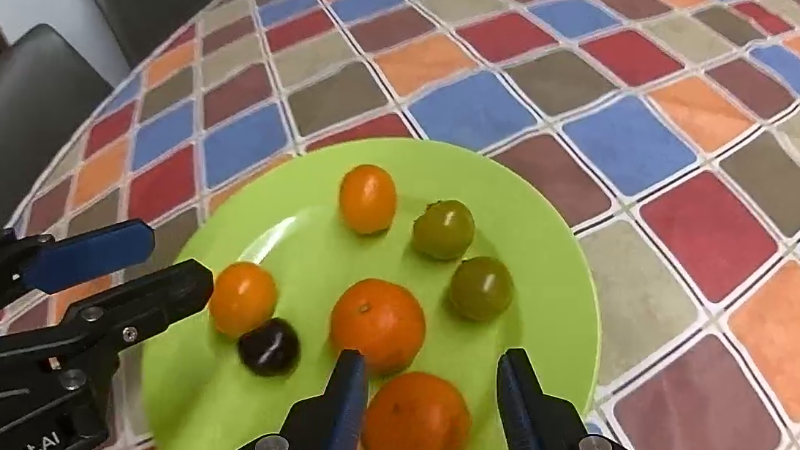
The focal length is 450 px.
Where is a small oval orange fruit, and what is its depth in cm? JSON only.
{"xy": [366, 189], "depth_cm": 21.9}
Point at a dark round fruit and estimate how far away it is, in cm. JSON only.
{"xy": [269, 351], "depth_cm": 18.3}
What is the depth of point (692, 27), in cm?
33.5
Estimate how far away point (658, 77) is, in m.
0.29
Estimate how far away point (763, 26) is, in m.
0.34
